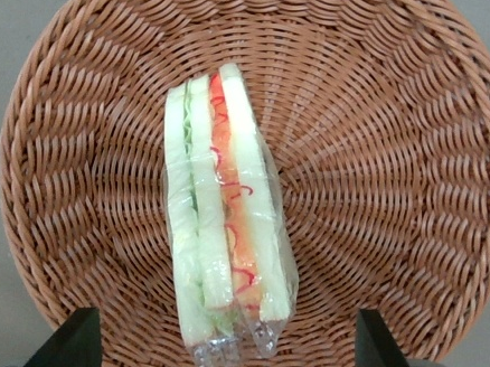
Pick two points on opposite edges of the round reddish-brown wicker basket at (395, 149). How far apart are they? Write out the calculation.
True size ≈ 29.1 cm
Edge pixels: (37, 306), (479, 38)
Apparent size = √((479 − 37)² + (306 − 38)²) = 517 px
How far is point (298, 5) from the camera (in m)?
0.26
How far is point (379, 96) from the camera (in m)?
0.27
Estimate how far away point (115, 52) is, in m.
0.26
